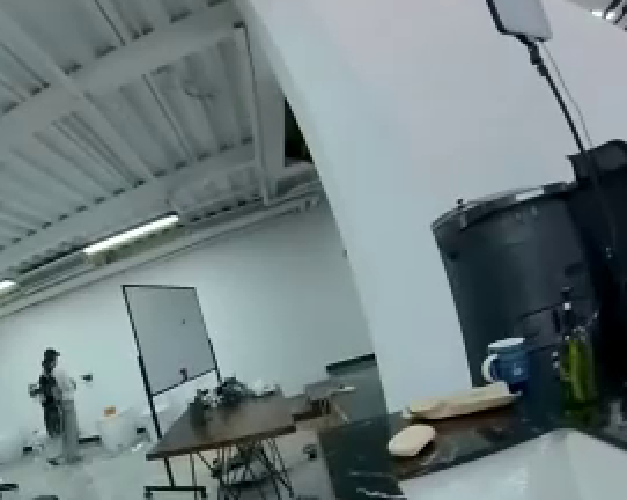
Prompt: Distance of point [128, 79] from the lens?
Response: 74.5 inches

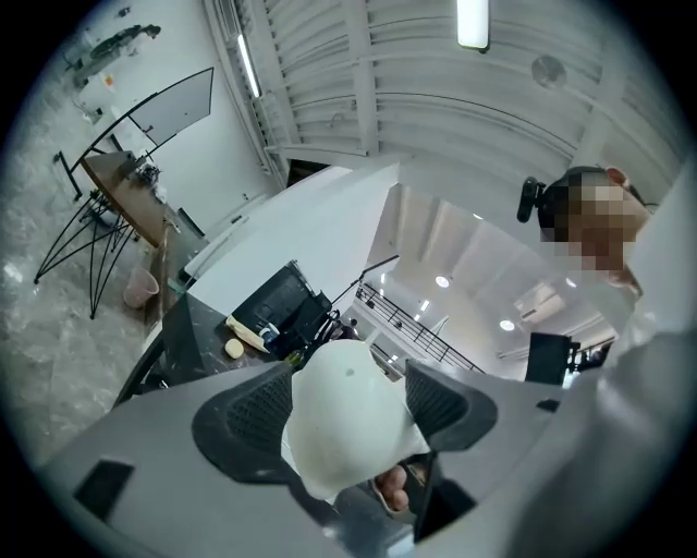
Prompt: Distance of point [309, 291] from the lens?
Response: 67.9 inches

